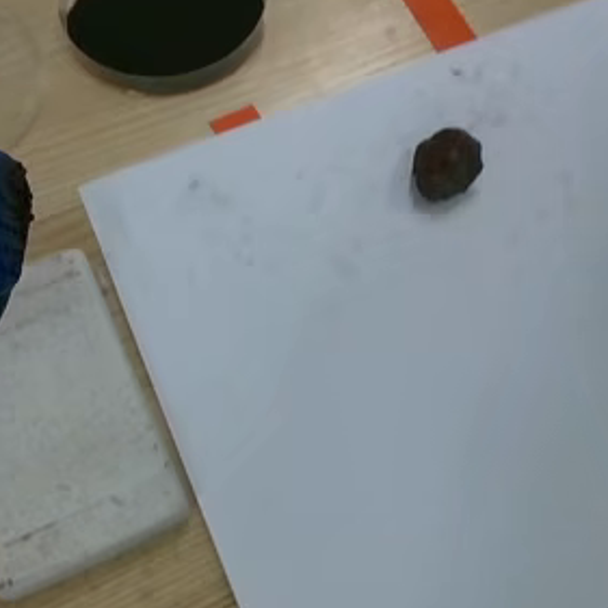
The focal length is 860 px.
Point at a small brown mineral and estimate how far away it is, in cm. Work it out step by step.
Position in the image: (448, 163)
Edge pixels: (447, 128), (447, 197)
Apparent span = 197 − 128 = 69 px
True span ≈ 2.6 cm
Distance from the camera = focal length × true span ÷ apparent span = 860 × 2.6 ÷ 69 = 32.4 cm
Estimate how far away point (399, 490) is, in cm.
27.6
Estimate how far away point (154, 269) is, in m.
0.310
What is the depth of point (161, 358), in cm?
29.4
